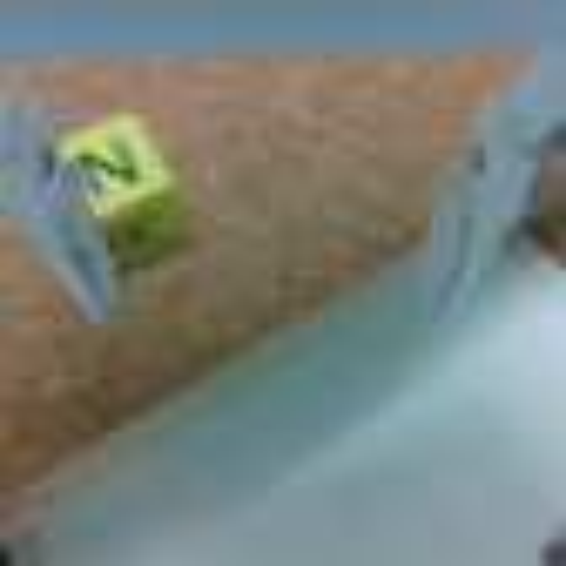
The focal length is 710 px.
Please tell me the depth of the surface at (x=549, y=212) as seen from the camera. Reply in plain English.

From the viewpoint of this photo, the surface at (x=549, y=212) is 390 mm away.

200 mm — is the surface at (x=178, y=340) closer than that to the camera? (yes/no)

no

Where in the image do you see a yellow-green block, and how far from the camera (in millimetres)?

(x=117, y=192), 243 mm

